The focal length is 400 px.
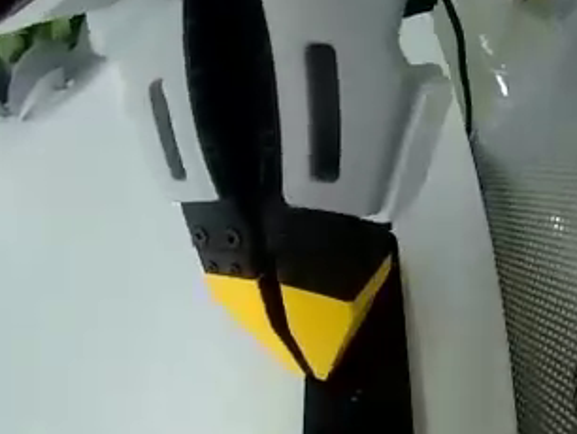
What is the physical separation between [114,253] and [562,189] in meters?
0.242

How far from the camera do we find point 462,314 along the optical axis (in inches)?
5.94

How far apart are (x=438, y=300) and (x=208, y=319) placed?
100 mm

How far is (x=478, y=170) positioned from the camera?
23.5 centimetres

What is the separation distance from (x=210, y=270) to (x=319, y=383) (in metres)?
0.057

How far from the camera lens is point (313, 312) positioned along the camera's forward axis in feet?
0.319

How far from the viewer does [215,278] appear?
4.44 inches

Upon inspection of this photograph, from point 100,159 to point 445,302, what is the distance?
10.68 inches

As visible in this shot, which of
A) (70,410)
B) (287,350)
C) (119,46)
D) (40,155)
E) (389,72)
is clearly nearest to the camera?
(389,72)

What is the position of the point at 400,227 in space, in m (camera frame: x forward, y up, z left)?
(0.192, -0.004, -0.055)

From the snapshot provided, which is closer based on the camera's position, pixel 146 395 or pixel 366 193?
pixel 366 193

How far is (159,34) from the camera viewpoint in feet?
0.275

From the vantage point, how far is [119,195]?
0.250 meters

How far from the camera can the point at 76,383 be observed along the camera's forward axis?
6.03 inches

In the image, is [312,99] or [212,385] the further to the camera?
[212,385]

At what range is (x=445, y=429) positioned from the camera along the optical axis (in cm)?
11.7

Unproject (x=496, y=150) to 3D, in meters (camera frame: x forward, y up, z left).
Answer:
(0.227, 0.048, -0.128)
